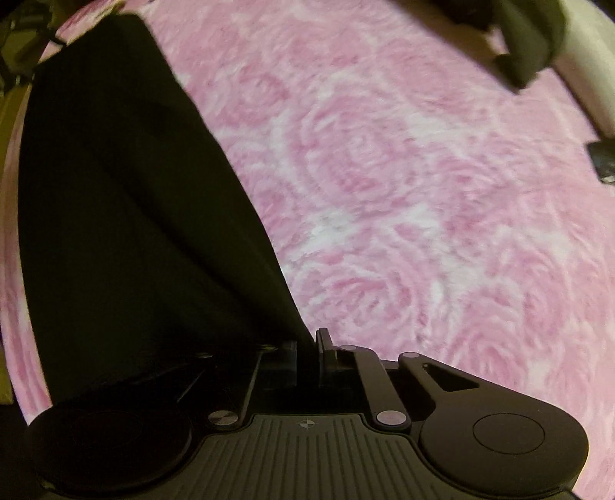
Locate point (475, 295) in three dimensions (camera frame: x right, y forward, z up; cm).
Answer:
(16.0, 23.1, -3.0)

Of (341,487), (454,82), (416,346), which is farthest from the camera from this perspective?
(454,82)

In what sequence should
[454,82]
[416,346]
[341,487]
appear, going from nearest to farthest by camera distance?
[341,487]
[416,346]
[454,82]

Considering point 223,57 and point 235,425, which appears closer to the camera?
point 235,425

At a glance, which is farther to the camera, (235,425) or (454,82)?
(454,82)

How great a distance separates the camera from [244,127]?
0.255 meters

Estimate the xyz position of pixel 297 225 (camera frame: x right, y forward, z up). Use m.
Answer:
(-0.005, 0.241, 0.032)

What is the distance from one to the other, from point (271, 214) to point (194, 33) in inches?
11.16

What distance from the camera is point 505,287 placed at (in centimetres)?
23.4

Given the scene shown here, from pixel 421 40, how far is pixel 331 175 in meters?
0.302

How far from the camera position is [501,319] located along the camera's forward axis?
8.97 inches

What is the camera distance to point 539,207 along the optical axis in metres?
0.260

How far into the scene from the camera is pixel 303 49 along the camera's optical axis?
0.921 ft

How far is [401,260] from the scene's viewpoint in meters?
0.234

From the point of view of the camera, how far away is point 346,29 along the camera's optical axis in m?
0.296

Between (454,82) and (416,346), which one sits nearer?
(416,346)

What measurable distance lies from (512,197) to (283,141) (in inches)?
10.40

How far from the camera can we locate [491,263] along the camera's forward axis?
0.785 ft

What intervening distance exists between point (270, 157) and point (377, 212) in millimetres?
109

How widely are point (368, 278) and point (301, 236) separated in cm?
6.5

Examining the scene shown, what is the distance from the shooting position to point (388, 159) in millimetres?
260

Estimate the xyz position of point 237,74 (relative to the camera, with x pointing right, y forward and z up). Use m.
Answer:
(-0.074, 0.264, 0.211)

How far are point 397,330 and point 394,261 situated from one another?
5.7 cm
